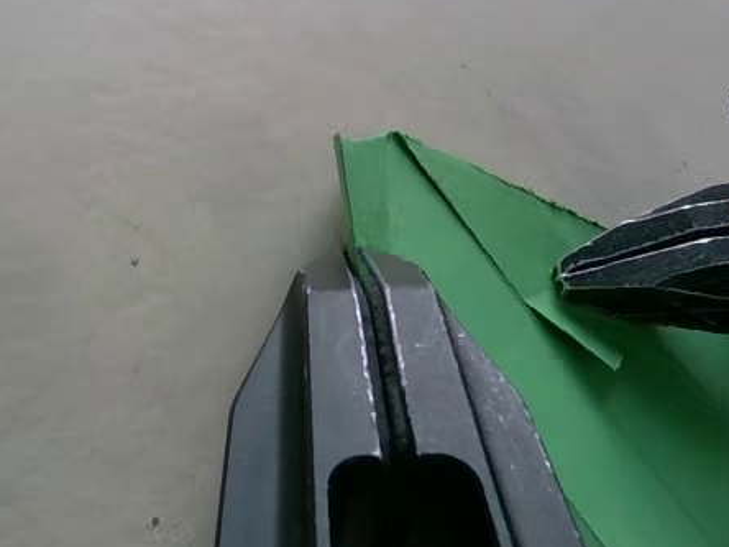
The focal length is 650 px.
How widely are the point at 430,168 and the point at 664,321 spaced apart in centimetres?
6.4

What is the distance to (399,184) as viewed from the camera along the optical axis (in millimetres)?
137

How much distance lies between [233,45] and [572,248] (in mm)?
97

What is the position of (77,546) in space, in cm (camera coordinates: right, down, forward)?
(-3.7, 3.5, 8.3)

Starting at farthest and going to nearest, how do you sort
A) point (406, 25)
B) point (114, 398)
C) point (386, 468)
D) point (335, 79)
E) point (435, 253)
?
point (406, 25), point (335, 79), point (435, 253), point (114, 398), point (386, 468)

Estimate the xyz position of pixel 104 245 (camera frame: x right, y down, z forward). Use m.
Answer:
(-0.043, -0.005, 0.104)

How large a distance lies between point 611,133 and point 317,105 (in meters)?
0.115

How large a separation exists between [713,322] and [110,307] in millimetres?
131

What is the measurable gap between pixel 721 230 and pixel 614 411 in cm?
4.7

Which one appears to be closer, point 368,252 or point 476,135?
point 368,252

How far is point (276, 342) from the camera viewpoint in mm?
78

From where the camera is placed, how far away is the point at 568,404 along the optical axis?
132mm

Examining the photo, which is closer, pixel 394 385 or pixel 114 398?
pixel 394 385

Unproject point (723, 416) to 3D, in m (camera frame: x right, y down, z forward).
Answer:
(0.087, 0.035, 0.168)

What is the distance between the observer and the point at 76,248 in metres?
0.101

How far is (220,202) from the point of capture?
0.120 meters

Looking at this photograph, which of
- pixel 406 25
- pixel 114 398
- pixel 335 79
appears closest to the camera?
pixel 114 398

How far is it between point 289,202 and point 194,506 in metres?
0.060

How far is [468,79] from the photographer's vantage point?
7.30 inches

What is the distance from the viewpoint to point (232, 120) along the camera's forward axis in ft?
0.430

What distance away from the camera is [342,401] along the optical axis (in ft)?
0.212

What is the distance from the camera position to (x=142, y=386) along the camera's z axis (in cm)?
9.6

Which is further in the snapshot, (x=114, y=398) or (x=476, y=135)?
(x=476, y=135)
